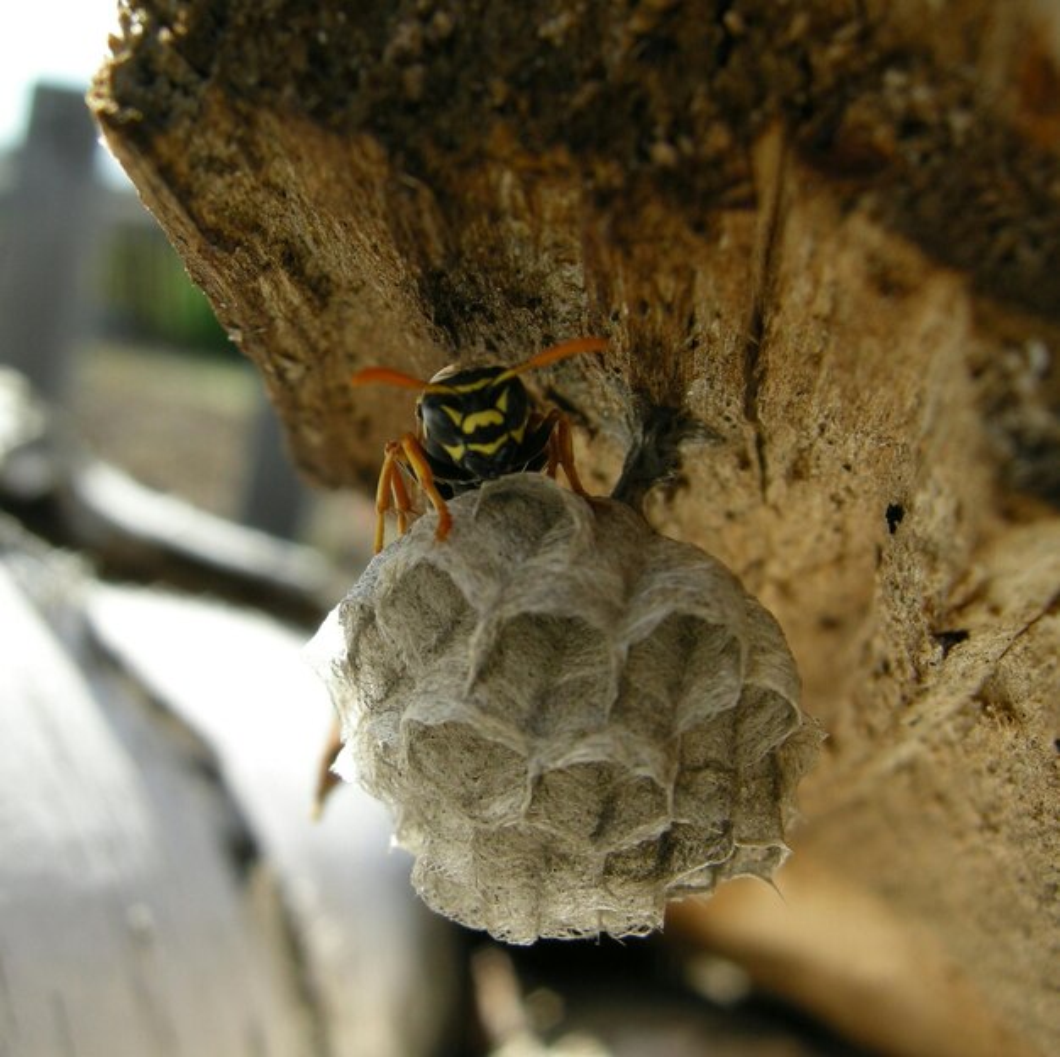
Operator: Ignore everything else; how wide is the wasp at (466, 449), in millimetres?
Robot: I'd estimate 9 mm.
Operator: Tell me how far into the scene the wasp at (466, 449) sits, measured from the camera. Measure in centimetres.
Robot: It's about 5.2 cm away.
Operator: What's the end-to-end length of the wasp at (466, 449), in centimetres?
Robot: 1.8 cm.
